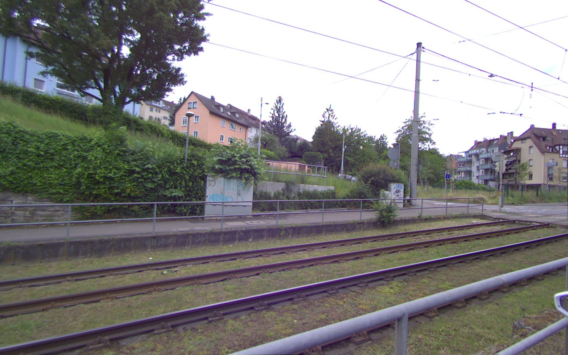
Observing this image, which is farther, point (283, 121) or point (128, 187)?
point (283, 121)

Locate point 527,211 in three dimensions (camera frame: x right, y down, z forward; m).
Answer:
(14.51, 1.83, 17.53)

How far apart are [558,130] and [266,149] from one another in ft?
249

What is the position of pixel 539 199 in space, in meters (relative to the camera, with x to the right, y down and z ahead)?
(23.50, 1.80, 27.03)

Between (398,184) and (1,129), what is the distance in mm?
17703

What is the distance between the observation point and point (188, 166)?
11306 millimetres

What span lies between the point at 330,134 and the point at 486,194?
32.5 metres

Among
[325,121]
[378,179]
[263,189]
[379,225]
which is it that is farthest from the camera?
[325,121]

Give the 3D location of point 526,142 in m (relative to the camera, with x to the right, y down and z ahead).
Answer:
(58.94, -8.73, 71.39)

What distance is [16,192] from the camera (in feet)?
29.6

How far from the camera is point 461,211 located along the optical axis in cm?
1630

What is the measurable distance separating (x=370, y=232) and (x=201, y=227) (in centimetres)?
641

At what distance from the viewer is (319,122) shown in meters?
60.7

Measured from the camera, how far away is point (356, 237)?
10.1 metres

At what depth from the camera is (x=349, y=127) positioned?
61.7 meters

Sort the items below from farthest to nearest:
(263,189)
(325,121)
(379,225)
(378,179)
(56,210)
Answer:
1. (325,121)
2. (378,179)
3. (263,189)
4. (379,225)
5. (56,210)

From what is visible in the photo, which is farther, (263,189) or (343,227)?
(263,189)

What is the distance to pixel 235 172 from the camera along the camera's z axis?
1214cm

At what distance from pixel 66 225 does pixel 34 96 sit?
20.6 m

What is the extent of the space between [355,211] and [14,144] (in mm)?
13530

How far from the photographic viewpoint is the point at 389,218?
1275 cm

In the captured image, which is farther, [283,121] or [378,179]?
[283,121]

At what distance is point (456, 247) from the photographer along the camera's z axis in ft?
29.9
